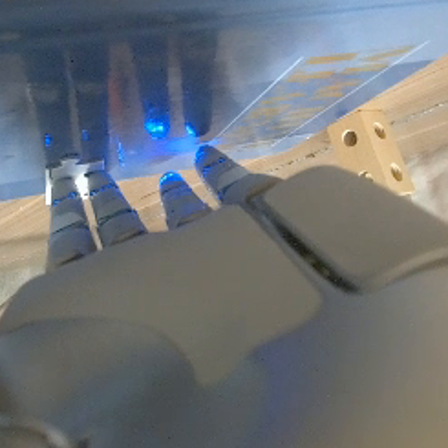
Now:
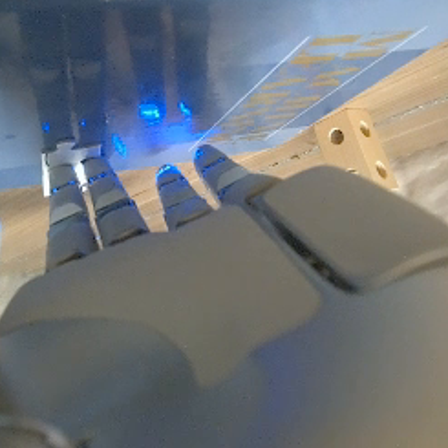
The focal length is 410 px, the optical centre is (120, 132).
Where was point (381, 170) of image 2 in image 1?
[395, 172]
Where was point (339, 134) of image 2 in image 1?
[352, 136]
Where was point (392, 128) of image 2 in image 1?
[413, 125]
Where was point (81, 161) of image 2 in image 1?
[84, 174]
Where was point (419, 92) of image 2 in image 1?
[438, 91]
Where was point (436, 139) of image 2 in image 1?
out of view
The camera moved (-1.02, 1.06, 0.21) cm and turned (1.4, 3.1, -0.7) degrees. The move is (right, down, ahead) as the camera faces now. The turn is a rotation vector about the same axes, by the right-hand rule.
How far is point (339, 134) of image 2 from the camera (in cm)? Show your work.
Match in image 1: (352, 136)
Lens distortion: small
With the camera's turn undone = (352, 136) rotated by (-1.4, -3.1, 0.7) degrees = (324, 148)
Parallax in x = 324 - 339 = -15 px
Pixels from centre = 324 - 120 = 204 px
Depth = (focal length * move right - pixels from centre * move ahead) / parallax = (410 * (-1.02) - 204 * 0.21) / (-15) = (-418.2 - 42.84) / (-15) = -461.04 / (-15) = 30.7 cm
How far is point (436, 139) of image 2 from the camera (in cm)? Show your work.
Match in image 1: out of view, so can't triangulate
Depth by eye: about 50.0 cm
